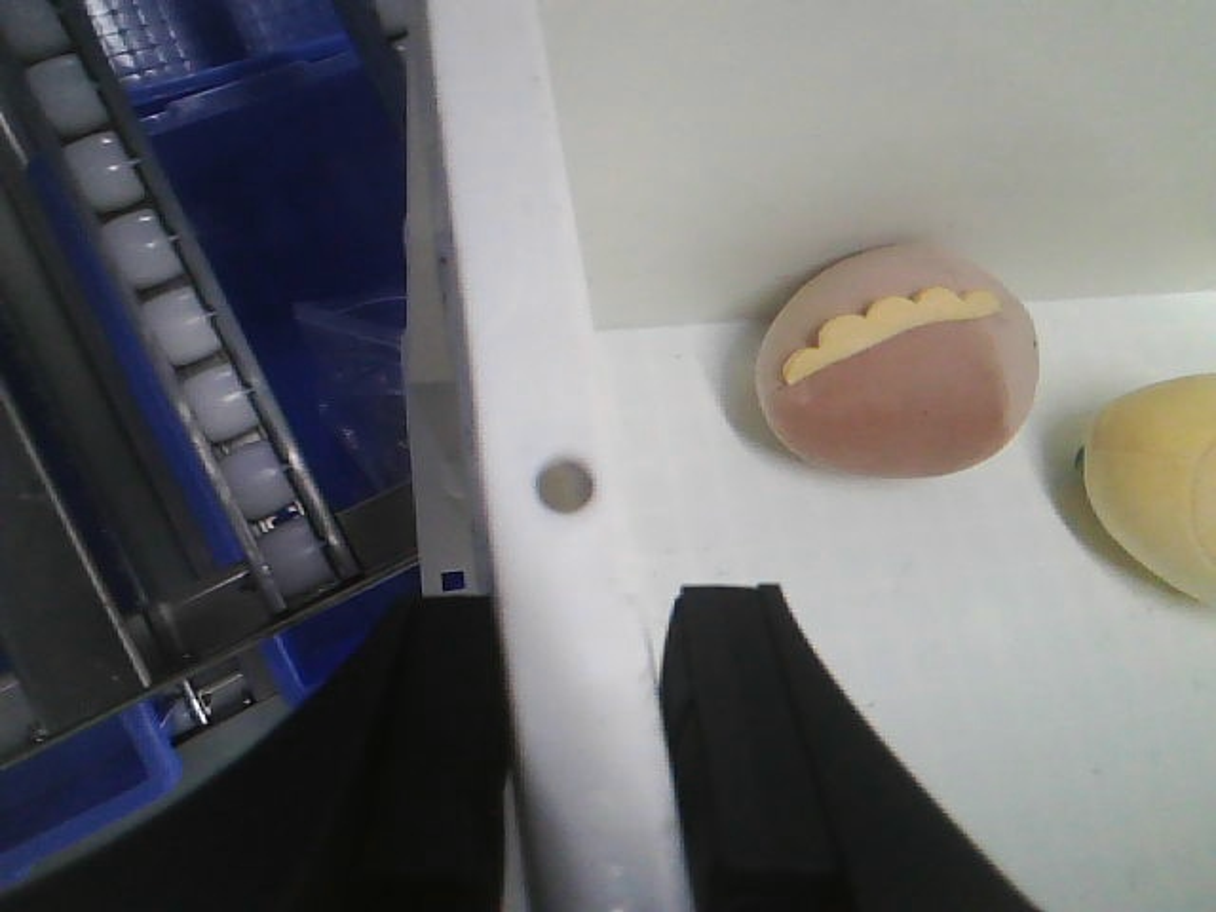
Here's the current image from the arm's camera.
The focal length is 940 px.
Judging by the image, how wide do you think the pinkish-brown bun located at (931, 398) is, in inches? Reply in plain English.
The width across the pinkish-brown bun located at (931, 398) works out to 3.6 in.
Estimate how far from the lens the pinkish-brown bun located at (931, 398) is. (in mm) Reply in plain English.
The range from the camera to the pinkish-brown bun located at (931, 398) is 297 mm.
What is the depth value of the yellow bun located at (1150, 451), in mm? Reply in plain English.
Seen from the camera, the yellow bun located at (1150, 451) lies at a depth of 310 mm.
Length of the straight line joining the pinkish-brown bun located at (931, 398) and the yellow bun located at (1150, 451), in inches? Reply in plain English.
The distance from the pinkish-brown bun located at (931, 398) to the yellow bun located at (1150, 451) is 3.1 in.
